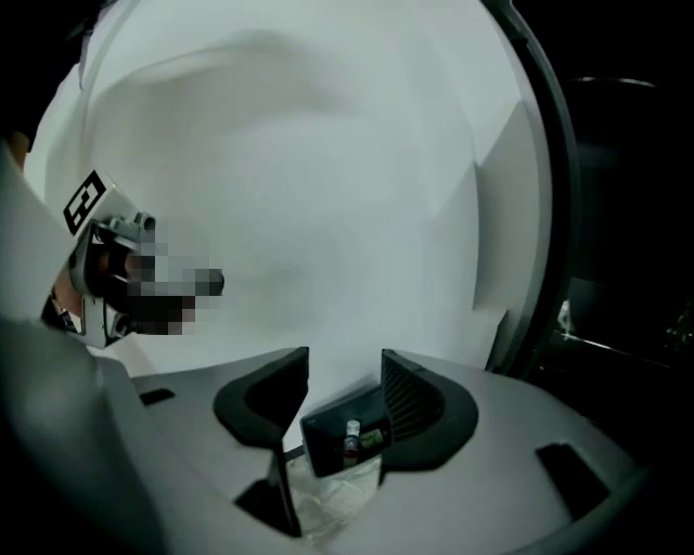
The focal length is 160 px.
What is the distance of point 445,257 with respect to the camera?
0.49m

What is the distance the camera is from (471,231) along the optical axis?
1.333ft

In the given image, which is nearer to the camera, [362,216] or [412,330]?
[362,216]

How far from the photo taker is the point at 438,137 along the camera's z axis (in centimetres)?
37.1

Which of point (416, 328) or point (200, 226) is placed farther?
point (416, 328)

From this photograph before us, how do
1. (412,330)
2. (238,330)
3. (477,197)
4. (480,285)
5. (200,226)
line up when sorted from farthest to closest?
(412,330), (480,285), (477,197), (238,330), (200,226)

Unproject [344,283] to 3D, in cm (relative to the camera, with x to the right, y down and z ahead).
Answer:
(-0.7, 2.6, 38.3)

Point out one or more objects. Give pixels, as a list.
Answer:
- bin (325, 428)
- small clear bottle (351, 438)

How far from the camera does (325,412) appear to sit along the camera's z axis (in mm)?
372

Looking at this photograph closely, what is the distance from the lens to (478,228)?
386mm

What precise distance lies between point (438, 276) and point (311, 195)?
0.48 metres

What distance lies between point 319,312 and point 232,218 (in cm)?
26.1

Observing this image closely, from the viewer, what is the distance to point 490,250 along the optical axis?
0.41m

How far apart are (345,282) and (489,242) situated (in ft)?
1.49

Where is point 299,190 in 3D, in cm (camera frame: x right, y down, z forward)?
(-9.3, -16.0, 29.4)

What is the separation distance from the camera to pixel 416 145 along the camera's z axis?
41.2cm

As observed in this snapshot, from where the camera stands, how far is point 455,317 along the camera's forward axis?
1.691 feet

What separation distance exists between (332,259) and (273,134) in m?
0.28
